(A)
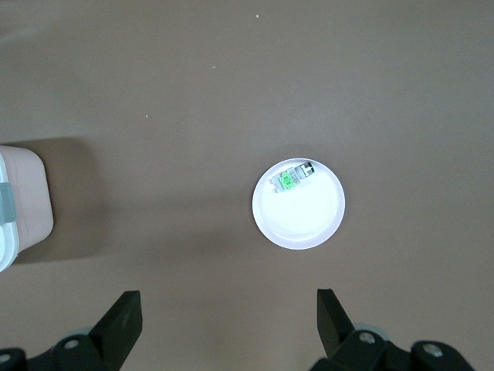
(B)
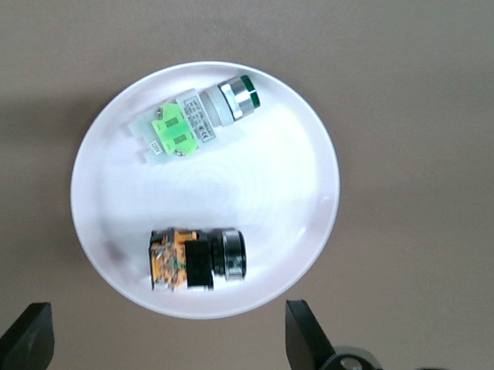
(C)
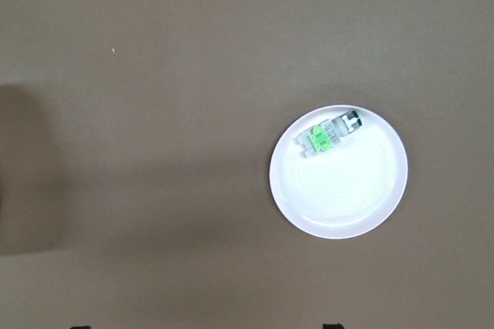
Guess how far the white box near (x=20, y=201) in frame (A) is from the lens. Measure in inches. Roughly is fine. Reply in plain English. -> 21 in, roughly.
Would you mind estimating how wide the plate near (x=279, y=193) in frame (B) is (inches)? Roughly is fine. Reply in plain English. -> Just about 7 in.
